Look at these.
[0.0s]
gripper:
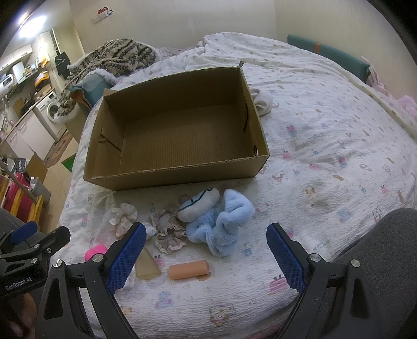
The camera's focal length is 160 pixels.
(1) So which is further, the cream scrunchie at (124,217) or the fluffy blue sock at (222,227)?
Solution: cream scrunchie
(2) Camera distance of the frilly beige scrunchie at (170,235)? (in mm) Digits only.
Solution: 217
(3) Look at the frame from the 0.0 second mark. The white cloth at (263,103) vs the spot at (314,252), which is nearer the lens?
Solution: spot at (314,252)
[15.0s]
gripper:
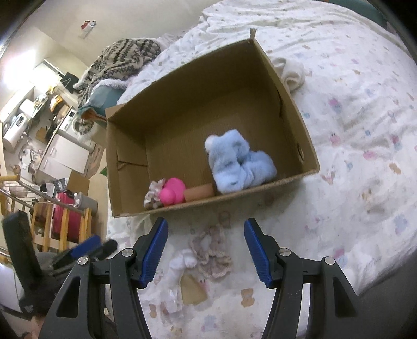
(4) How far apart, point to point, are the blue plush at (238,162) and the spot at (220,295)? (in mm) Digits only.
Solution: 182
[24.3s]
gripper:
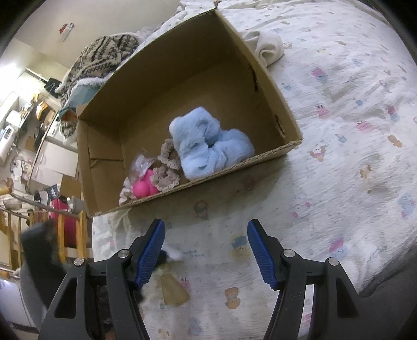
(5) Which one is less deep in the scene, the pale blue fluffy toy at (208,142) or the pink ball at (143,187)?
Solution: pale blue fluffy toy
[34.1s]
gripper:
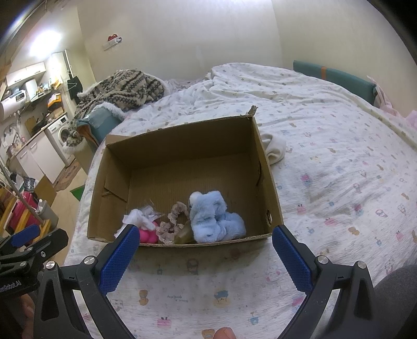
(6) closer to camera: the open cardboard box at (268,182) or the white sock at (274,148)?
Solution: open cardboard box
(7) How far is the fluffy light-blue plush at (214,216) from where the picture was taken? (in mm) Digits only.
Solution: 222
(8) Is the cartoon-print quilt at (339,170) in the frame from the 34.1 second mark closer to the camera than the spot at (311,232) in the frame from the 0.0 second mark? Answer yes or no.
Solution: no
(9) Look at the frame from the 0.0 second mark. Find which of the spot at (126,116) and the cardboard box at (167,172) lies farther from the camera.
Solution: spot at (126,116)
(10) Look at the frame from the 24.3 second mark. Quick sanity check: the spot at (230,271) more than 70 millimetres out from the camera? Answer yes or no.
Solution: yes
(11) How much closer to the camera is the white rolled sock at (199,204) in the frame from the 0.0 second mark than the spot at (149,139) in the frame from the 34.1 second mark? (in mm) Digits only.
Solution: 68
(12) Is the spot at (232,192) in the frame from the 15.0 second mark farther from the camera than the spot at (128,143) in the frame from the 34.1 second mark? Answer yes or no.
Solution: no
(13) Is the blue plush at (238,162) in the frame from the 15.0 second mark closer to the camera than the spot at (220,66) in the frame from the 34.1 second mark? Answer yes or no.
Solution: yes
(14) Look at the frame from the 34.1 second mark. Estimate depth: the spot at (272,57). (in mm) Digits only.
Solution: 1260
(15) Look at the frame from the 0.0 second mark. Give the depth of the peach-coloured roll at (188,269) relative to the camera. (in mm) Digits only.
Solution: 179
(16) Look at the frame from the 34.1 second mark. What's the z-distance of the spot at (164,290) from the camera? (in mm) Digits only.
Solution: 201
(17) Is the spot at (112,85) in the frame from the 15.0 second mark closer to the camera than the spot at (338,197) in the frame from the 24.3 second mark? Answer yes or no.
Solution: no
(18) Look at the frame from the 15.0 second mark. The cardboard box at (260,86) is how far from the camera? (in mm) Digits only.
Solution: 233
